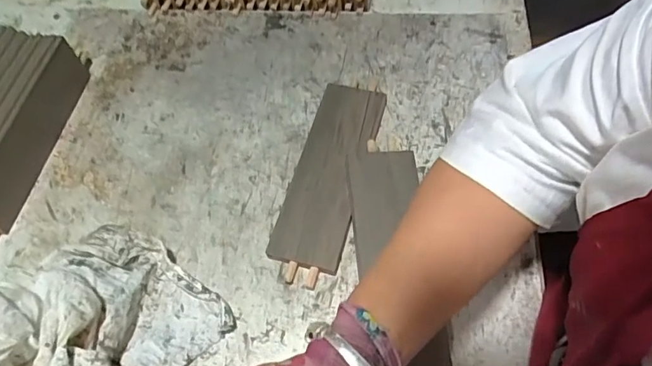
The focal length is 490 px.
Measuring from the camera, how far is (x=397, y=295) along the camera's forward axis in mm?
265

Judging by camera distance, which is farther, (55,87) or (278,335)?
(55,87)

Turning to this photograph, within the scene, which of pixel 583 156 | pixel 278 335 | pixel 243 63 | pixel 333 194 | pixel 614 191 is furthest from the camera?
pixel 243 63

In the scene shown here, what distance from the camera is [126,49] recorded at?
2.053ft

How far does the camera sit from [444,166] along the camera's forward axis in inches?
12.51

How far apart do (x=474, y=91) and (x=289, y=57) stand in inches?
8.64

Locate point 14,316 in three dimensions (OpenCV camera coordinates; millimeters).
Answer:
(-242, 104, 383)

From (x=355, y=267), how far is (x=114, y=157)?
0.290 meters

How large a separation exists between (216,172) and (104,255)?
13.4cm

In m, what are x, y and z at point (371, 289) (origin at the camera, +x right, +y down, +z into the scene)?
(0.025, 0.058, 0.268)

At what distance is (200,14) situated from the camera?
2.122ft

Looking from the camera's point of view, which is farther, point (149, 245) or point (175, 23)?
point (175, 23)

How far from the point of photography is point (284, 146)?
0.531 metres

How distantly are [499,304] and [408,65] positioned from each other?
0.282 metres

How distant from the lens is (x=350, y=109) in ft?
1.730

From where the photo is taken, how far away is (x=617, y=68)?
9.69 inches

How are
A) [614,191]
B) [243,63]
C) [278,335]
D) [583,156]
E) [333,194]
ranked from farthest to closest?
[243,63]
[333,194]
[278,335]
[583,156]
[614,191]

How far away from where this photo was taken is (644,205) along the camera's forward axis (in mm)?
224

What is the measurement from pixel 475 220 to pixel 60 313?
32.8cm

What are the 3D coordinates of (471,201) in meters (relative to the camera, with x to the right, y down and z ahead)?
(0.087, 0.011, 0.295)

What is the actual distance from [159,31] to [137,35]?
2.9 cm

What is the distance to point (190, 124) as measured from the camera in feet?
1.800

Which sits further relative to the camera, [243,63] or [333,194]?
[243,63]
